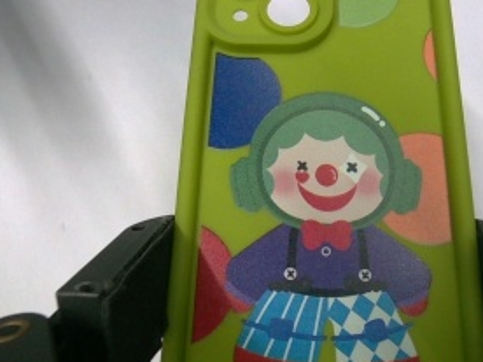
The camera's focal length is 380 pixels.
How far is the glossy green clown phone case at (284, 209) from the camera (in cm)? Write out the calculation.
True span ≈ 6.5 cm
Endpoints: (177, 209), (471, 209)
Span in the image = 471 - 177 = 294 px
Depth = focal length * true span / span in the image = 380 * 6.5 / 294 = 8.4 cm
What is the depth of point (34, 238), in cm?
15.7
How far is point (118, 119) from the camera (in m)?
0.173
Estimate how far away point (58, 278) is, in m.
0.151
